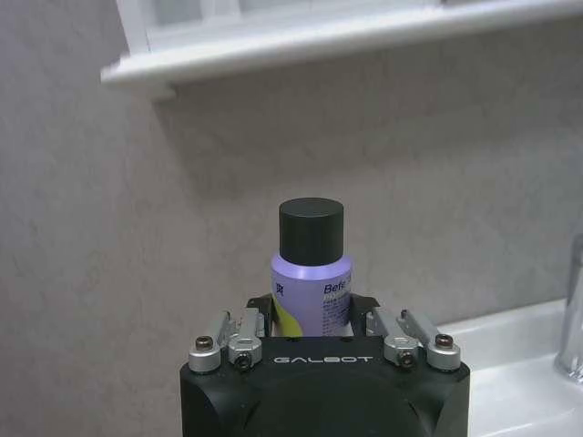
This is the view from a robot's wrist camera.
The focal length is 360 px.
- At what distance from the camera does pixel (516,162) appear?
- 46.3 cm.
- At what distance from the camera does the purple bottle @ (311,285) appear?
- 18.2 cm.
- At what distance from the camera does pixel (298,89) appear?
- 41.4 cm.
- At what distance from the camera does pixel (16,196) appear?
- 41.7 cm.
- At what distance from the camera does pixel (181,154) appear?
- 42.2 cm.
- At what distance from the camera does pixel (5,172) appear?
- 41.0 cm.
